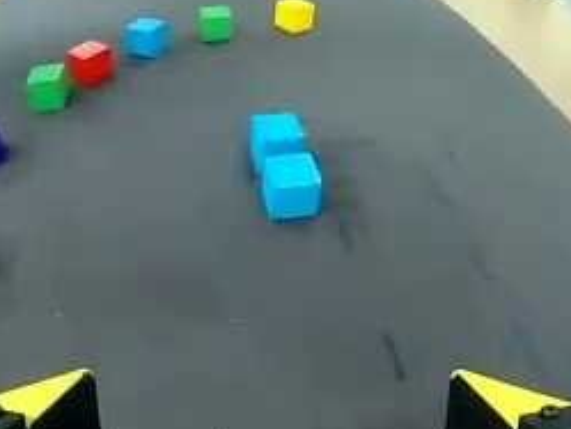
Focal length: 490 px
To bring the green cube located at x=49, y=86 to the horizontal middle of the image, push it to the right.
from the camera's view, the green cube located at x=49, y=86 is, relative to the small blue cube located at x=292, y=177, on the left.
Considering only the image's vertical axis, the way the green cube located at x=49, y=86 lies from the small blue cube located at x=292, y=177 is up.
